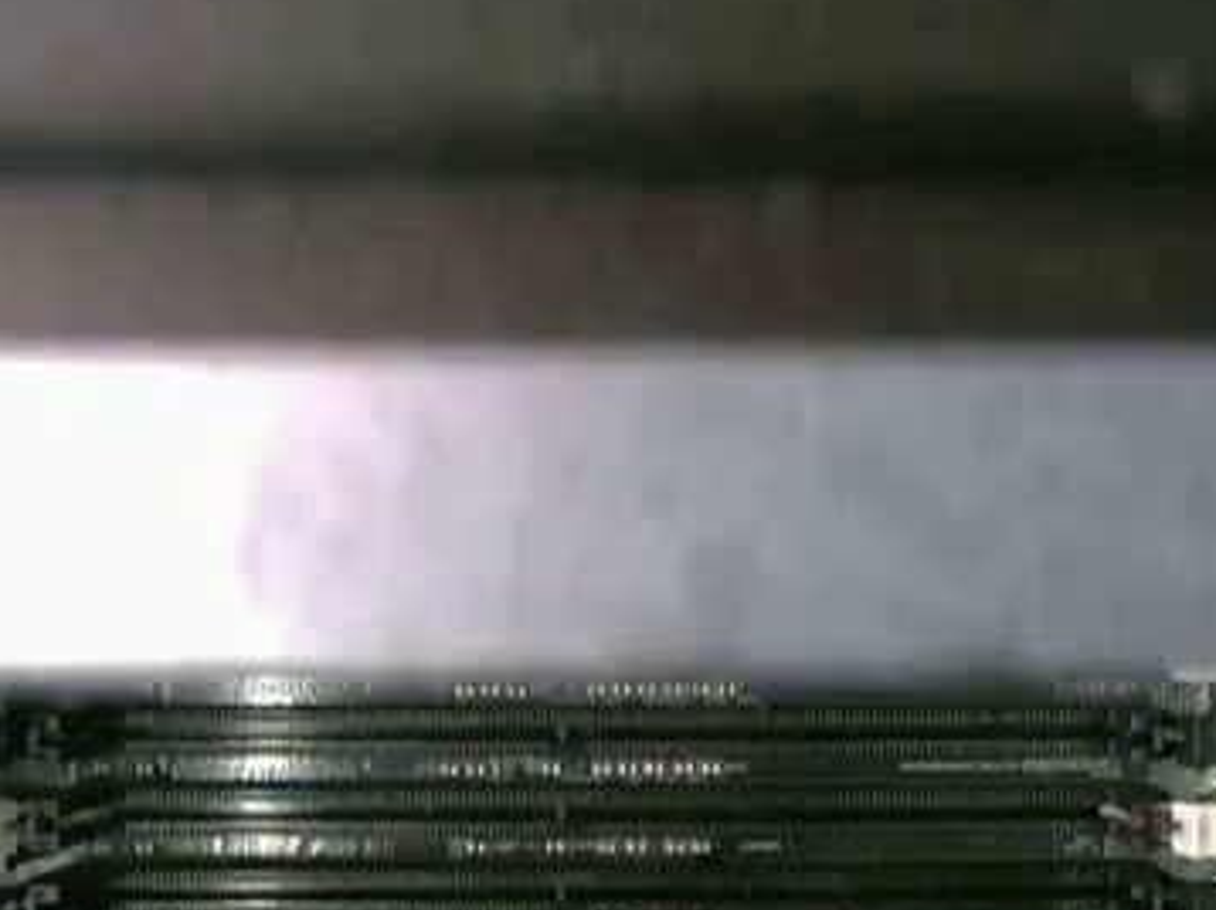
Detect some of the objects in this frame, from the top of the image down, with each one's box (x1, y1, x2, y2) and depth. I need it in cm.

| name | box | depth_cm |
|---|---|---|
| black memory slot | [58, 693, 1172, 754] | 17.4 |
| black memory slot | [68, 737, 1145, 791] | 17.5 |
| black memory slot | [82, 818, 1111, 869] | 17.3 |

